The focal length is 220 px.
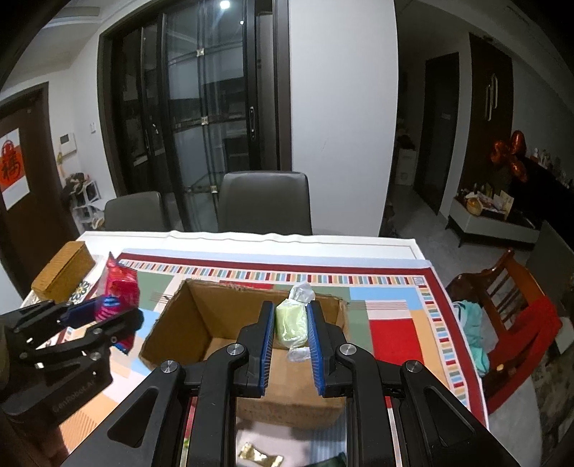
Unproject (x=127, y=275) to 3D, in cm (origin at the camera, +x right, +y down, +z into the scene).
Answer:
(-12.0, 2.1, 12.9)

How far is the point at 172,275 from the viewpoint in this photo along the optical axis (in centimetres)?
52.4

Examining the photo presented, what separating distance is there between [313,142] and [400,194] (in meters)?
2.20

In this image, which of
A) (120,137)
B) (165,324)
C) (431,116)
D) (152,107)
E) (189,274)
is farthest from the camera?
(431,116)

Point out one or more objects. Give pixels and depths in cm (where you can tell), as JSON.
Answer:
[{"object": "pale green wrapped candy", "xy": [292, 323], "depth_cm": 11.2}, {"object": "gold wrapper", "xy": [260, 456]}, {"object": "open cardboard box", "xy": [186, 323], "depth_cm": 30.0}]

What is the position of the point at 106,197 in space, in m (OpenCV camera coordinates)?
(-1.719, -0.469, 1.491)

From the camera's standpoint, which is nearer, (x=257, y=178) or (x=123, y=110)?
(x=257, y=178)

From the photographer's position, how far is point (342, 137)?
1.10m

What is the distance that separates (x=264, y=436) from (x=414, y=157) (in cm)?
360.5

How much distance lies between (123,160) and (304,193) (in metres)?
1.74

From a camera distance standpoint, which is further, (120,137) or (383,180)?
(120,137)

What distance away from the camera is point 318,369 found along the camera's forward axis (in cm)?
6.9

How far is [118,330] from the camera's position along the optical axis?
0.11 m

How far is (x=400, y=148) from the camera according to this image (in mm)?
2800

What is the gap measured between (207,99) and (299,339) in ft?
5.00

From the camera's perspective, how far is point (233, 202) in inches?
34.73

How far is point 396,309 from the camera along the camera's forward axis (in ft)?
1.39

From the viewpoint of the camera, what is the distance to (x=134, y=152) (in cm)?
153.5
